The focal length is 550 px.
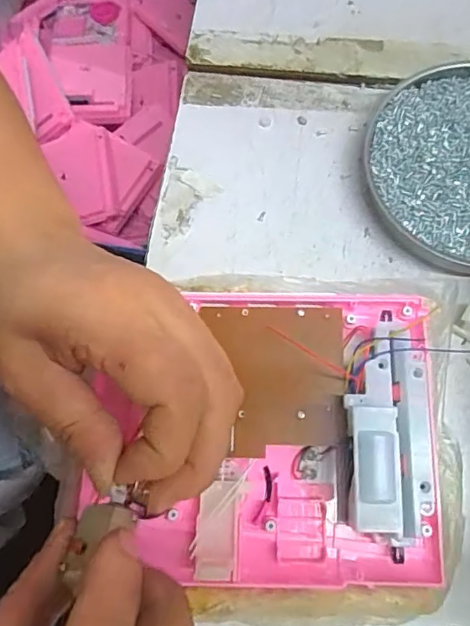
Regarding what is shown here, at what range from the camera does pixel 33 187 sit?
0.25m

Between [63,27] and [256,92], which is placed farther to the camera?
[63,27]

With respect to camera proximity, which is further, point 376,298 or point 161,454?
point 376,298

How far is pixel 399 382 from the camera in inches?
9.99

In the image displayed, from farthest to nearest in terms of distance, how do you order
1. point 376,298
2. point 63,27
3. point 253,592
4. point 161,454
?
point 63,27 → point 376,298 → point 253,592 → point 161,454

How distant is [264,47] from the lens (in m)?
0.37

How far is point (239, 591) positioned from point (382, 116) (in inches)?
10.52

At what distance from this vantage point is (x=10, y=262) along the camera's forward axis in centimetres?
21.7

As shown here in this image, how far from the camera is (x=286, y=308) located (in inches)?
10.98

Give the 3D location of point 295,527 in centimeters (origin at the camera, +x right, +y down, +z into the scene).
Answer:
(2.9, 10.0, 26.1)

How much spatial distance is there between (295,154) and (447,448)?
7.85 inches

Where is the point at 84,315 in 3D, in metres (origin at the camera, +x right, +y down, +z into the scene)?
(-0.050, 0.001, 0.187)

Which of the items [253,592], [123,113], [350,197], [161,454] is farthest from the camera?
[123,113]

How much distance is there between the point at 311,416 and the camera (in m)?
0.27

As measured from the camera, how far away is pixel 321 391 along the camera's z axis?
0.881 feet

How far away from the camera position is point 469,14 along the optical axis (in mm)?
357

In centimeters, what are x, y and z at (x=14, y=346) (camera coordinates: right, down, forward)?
(-7.8, 1.2, 20.3)

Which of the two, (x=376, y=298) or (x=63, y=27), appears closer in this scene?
(x=376, y=298)

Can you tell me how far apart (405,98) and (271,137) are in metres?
0.09

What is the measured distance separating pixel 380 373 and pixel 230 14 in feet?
0.91

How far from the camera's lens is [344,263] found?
32.8cm

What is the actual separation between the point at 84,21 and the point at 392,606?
3.426ft

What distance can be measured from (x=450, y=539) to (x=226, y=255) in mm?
194
